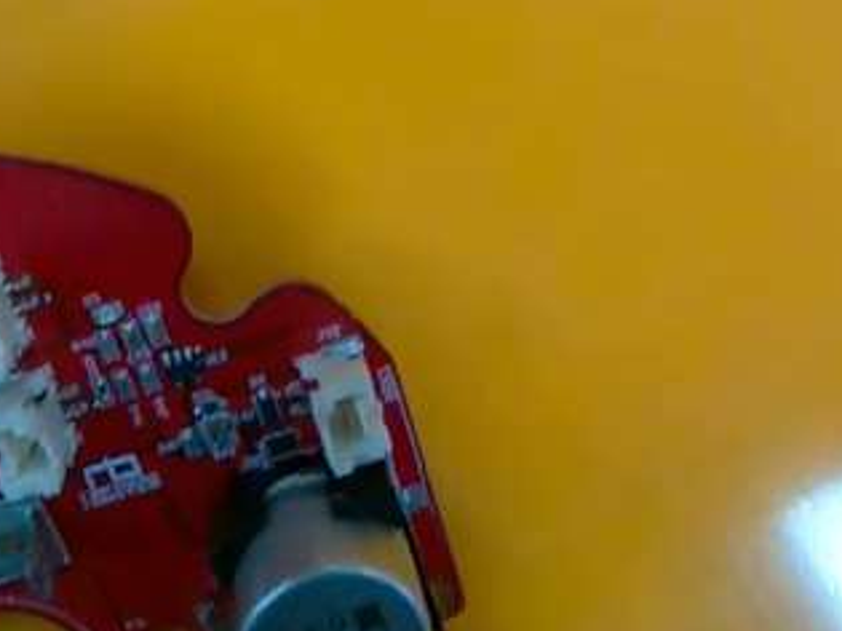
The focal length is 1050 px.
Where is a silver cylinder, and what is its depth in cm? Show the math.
Position in the image: (314, 613)
Endpoints: (237, 602), (421, 592)
Size in pixels = √((421 - 237)² + (602 - 592)²) = 184 px
Physical size ≈ 1.5 cm
Depth = focal length · physical size / size in pixels = 1050 · 1.5 / 184 = 8.6 cm
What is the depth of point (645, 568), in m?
0.11
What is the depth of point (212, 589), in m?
0.10
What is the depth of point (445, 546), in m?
0.10
